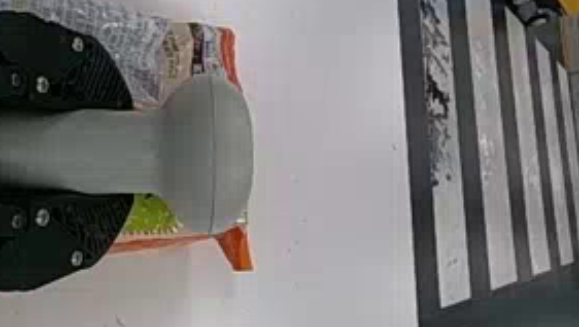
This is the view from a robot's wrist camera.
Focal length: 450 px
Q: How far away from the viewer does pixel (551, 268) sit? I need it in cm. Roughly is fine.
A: Pixel (551, 268) sits about 399 centimetres away.
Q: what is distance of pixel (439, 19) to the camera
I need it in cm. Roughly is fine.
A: 272 centimetres, roughly.
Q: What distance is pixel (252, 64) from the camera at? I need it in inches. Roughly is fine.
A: About 15 inches.
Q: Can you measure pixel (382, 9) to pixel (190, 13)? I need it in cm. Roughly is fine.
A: My estimate is 31 centimetres.
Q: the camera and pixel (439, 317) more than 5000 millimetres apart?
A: no
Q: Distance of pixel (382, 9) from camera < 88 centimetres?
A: yes
